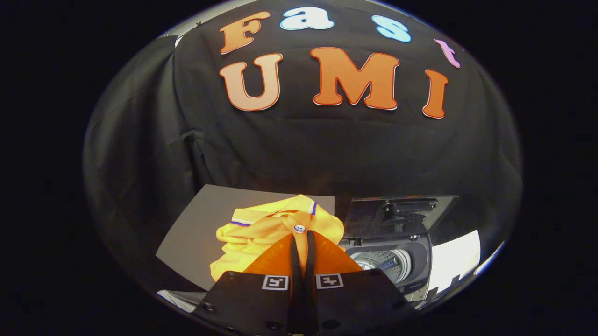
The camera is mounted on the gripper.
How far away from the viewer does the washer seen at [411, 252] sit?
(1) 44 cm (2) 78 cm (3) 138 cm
(1) 44 cm

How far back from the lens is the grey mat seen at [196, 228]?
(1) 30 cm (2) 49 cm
(1) 30 cm

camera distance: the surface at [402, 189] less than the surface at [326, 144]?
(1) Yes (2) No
(2) No

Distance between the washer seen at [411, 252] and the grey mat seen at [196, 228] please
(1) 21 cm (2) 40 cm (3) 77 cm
(3) 77 cm

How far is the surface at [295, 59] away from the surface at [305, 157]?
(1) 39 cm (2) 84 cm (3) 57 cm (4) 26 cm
(3) 57 cm

